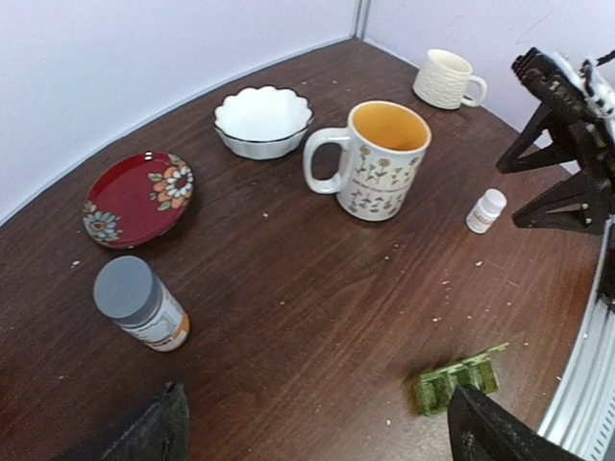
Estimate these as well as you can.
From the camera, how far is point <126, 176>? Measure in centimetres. 39 cm
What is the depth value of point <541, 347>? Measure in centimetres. 32 cm
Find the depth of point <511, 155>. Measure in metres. 0.25 m
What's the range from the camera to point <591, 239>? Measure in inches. 16 in
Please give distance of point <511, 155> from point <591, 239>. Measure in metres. 0.35 m
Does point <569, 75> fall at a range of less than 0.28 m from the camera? yes
